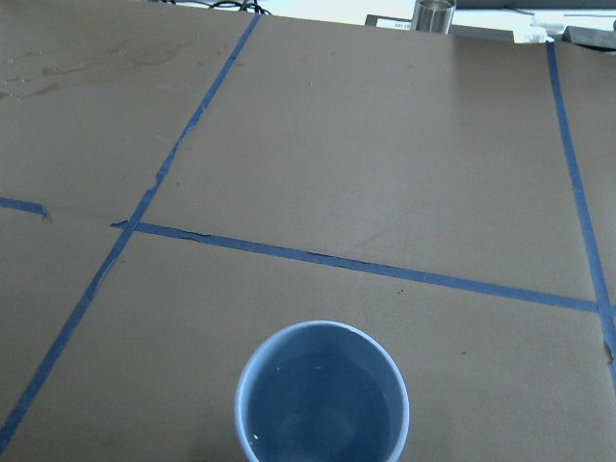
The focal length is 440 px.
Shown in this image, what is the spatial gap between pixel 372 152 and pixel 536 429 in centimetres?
28.2

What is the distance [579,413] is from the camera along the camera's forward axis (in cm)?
29.8

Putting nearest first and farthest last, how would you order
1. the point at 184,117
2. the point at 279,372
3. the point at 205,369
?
1. the point at 279,372
2. the point at 205,369
3. the point at 184,117

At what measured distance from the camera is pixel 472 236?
391 millimetres

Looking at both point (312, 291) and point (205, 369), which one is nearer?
point (205, 369)

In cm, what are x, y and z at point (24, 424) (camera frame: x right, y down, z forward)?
(-18.5, 12.7, 28.8)

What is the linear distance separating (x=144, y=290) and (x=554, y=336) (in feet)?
1.039

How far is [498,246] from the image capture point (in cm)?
38.5

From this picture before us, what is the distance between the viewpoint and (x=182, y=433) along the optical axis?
28.6cm

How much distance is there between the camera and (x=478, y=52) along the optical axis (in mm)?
582

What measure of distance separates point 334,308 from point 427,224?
0.122 m

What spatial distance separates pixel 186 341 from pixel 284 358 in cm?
12.1

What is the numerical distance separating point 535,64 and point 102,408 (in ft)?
1.976

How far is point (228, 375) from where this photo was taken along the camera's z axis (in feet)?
1.018

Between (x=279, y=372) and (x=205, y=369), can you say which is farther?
(x=205, y=369)

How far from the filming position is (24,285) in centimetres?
35.4

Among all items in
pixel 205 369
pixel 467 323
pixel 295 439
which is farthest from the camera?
pixel 467 323

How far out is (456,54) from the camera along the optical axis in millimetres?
578

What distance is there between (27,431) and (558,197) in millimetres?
468

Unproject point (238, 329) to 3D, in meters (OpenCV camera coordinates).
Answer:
(-0.053, 0.075, 0.332)

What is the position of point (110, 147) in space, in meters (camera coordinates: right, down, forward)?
(-0.205, -0.084, 0.458)

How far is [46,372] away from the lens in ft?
1.016

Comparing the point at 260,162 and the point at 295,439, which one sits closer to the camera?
the point at 295,439
